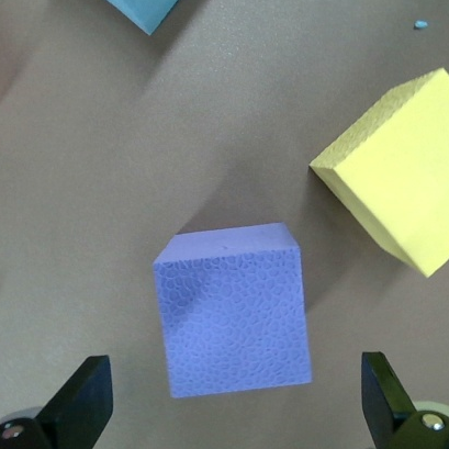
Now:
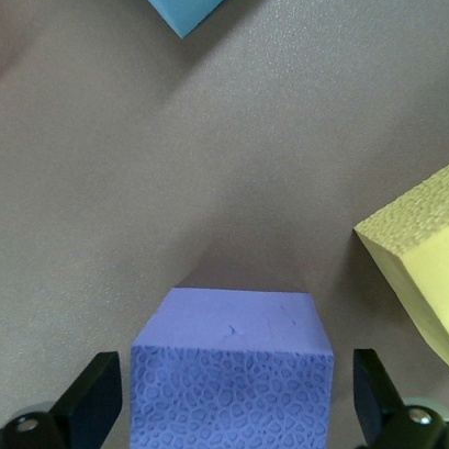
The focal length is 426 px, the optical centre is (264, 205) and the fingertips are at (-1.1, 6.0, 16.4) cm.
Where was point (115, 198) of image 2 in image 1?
[118, 171]
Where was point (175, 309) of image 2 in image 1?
[179, 244]
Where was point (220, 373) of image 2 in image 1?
[219, 273]
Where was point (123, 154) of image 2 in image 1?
[118, 135]
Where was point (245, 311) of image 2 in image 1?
[233, 237]
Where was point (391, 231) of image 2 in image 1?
[331, 156]
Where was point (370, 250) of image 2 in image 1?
[323, 179]
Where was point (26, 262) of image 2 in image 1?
[55, 234]
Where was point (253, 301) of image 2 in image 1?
[239, 232]
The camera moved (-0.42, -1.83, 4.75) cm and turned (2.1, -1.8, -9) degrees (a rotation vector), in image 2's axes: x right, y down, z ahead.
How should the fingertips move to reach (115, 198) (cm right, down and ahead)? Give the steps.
Match in image 1: (118, 171)
Lens distortion: small
Without the rotation = (118, 171) rotated by (-2.1, 1.8, 9) degrees = (139, 166)
Parallax in y = 166 - 198 = -32 px
Pixels from centre = 166 - 205 = -39 px
Depth = (focal length * move down - pixels from centre * move ahead) / parallax = (426 * (-1.83) - (-39) * 4.75) / (-32) = (-779.58 - (-185.25)) / (-32) = -594.33 / (-32) = 18.6 cm
Right of the camera = (x - centre x) * depth / focal length = (115 - 264) * 18.6 / 426 = -6.5 cm
Down from the camera = (y - centre y) * depth / focal length = (198 - 205) * 18.6 / 426 = -0.3 cm
Offset = (right, down, depth) - fingertips = (-6.5, -0.3, 18.6) - (-1.1, 6.0, 16.4) = (-5.4, -6.3, 2.2) cm
If I closed now, would that point be between the fingertips? no
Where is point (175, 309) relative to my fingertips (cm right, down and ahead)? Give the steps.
Match in image 1: (179, 244)
Lens distortion: small
Without the rotation = (179, 244) rotated by (-2.1, 1.8, 9) degrees = (186, 247)
Parallax in y = 247 - 309 = -62 px
Pixels from centre = 247 - 205 = 42 px
Depth = (focal length * move down - pixels from centre * move ahead) / parallax = (426 * (-1.83) - 42 * 4.75) / (-62) = (-779.58 - 199.5) / (-62) = -979.08 / (-62) = 15.8 cm
Right of the camera = (x - centre x) * depth / focal length = (175 - 264) * 15.8 / 426 = -3.3 cm
Down from the camera = (y - centre y) * depth / focal length = (309 - 205) * 15.8 / 426 = 3.9 cm
Offset = (right, down, depth) - fingertips = (-3.3, 3.9, 15.8) - (-1.1, 6.0, 16.4) = (-2.2, -2.1, -0.6) cm
If I closed now, would that point be between the fingertips? no
